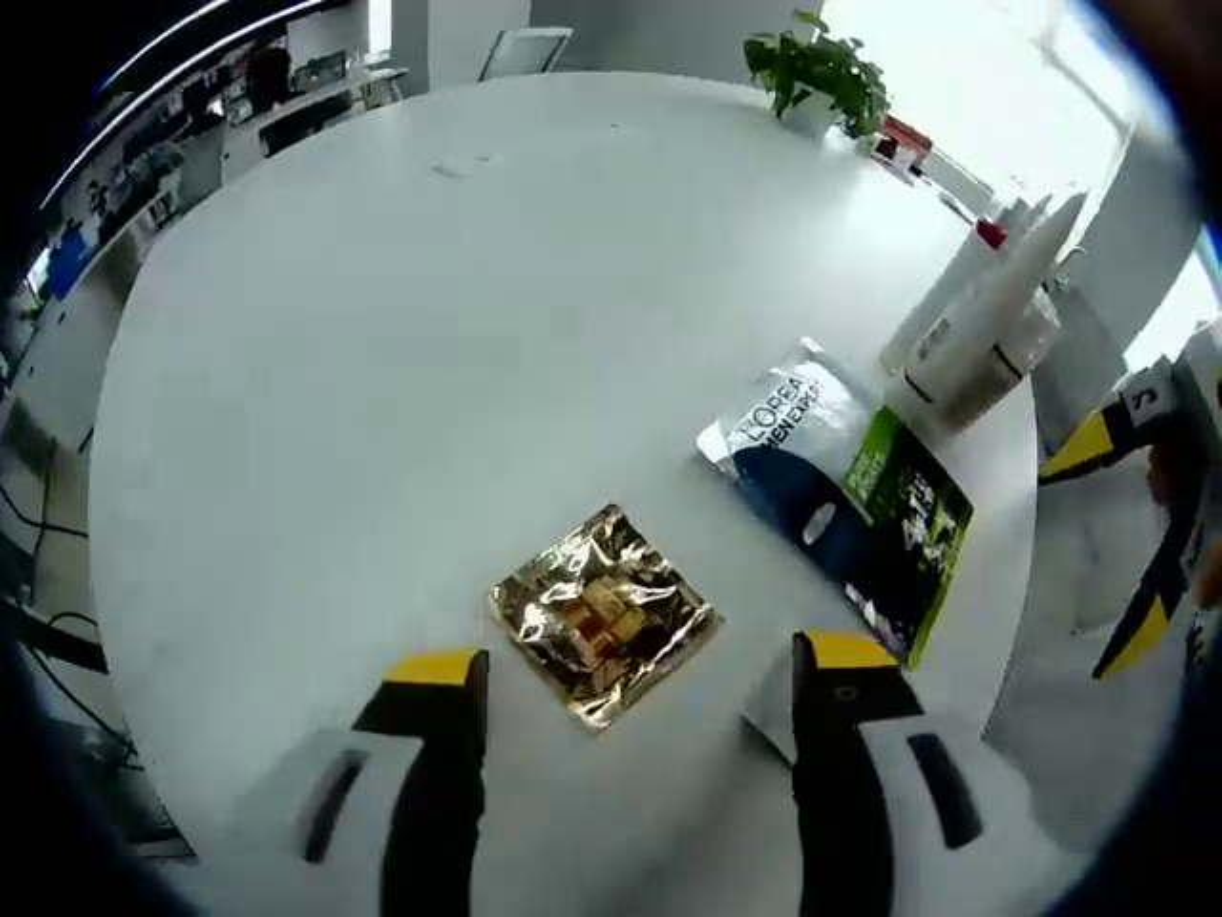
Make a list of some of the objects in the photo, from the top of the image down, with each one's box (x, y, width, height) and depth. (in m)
L'Oreal face mask packet: [697, 338, 275, 329]; 0.178 m
gold foil packet: [489, 504, 233, 228]; 0.136 m

